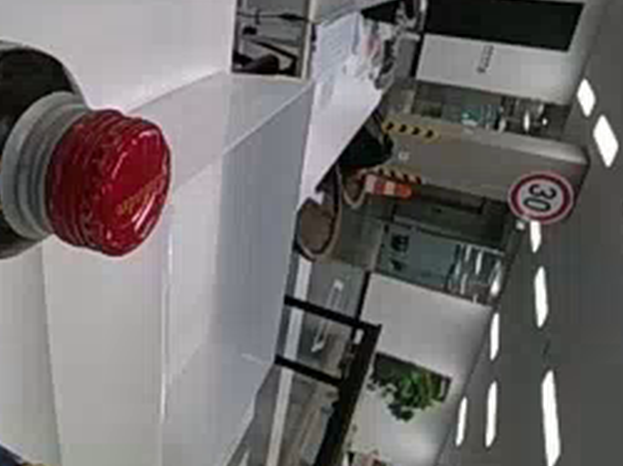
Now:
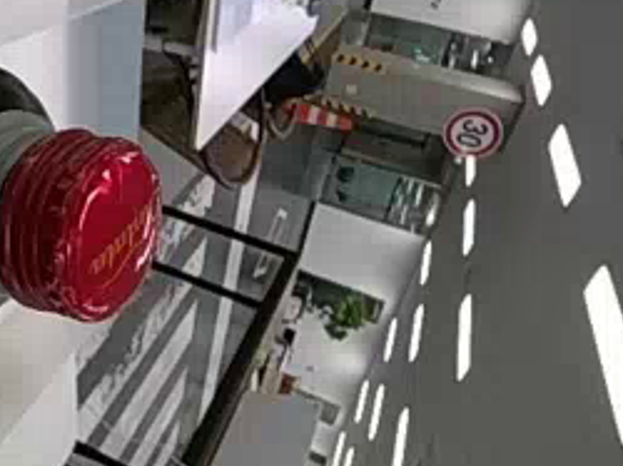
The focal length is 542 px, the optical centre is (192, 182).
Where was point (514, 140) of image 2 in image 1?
[582, 204]
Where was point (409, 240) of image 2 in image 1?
[473, 311]
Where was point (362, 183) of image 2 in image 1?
[418, 251]
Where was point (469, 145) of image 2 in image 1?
[538, 210]
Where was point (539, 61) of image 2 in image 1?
[601, 120]
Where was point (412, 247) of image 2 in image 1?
[477, 319]
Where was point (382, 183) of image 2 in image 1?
[439, 250]
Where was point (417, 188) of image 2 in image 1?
[476, 255]
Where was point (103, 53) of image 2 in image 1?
[269, 139]
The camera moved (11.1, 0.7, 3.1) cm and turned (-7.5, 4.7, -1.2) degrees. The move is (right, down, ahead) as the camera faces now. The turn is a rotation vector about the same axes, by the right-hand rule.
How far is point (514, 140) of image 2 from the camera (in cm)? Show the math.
In image 1: (582, 204)
Lens distortion: small
Corrected for the turn = (582, 204) rotated by (7.5, -4.7, 1.2) degrees = (519, 141)
Parallax in x = 519 − 514 = 5 px, too small to triangulate
Depth ≈ 734.8 cm
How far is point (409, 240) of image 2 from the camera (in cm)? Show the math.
In image 1: (473, 311)
Lens distortion: small
Corrected for the turn = (473, 311) rotated by (7.5, -4.7, 1.2) degrees = (411, 240)
Parallax in x = 411 − 409 = 2 px, too small to triangulate
Depth ≈ 1142.9 cm
